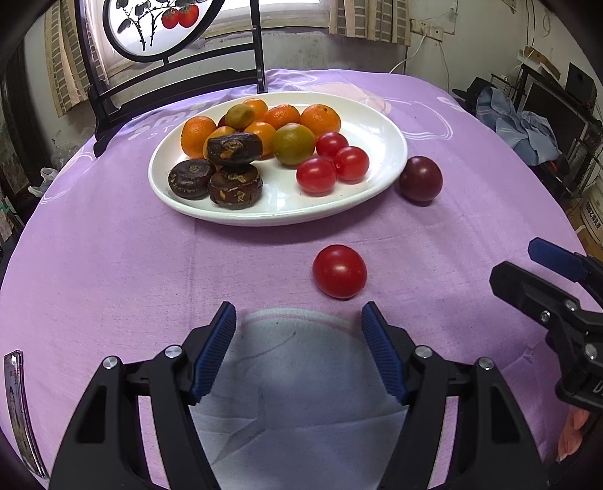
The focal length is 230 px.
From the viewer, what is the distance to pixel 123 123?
1.168ft

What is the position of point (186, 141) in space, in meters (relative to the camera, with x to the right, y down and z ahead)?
(-0.111, -0.106, 0.195)

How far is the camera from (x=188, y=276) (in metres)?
0.149

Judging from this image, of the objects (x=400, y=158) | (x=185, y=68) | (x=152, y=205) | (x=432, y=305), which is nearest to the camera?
(x=432, y=305)

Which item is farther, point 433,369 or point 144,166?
point 144,166

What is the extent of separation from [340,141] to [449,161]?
147mm

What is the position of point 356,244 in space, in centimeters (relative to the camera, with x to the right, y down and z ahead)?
(4.2, -0.2, 16.3)

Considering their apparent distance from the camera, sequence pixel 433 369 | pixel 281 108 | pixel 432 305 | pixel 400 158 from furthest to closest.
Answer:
pixel 281 108 → pixel 400 158 → pixel 432 305 → pixel 433 369

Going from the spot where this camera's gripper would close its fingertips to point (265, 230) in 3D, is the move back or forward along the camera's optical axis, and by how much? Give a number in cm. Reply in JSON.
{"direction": "forward", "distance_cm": 4.0}

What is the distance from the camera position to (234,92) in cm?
35.7

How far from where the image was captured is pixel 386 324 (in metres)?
0.093

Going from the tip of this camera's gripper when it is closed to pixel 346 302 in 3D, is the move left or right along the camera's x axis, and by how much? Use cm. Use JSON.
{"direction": "right", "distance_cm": 3.0}

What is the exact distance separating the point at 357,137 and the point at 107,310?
0.975ft

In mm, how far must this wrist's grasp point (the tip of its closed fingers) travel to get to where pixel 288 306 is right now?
9

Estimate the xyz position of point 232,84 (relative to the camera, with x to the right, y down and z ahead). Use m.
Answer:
(-0.119, -0.298, 0.335)

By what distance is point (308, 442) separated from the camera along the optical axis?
9.1 cm

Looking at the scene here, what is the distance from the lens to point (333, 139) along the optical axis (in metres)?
0.188

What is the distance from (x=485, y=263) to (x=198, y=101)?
505 millimetres

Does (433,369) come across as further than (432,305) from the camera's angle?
No

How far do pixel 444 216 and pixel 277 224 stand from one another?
0.149 metres

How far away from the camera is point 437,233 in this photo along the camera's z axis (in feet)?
0.549

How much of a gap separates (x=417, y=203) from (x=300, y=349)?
0.159 m

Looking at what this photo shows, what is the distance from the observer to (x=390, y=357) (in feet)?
0.250

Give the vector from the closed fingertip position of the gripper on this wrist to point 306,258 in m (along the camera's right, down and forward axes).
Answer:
(0.006, -0.028, 0.026)

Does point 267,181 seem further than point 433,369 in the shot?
Yes

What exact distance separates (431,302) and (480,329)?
0.047 metres

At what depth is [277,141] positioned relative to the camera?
0.607 feet
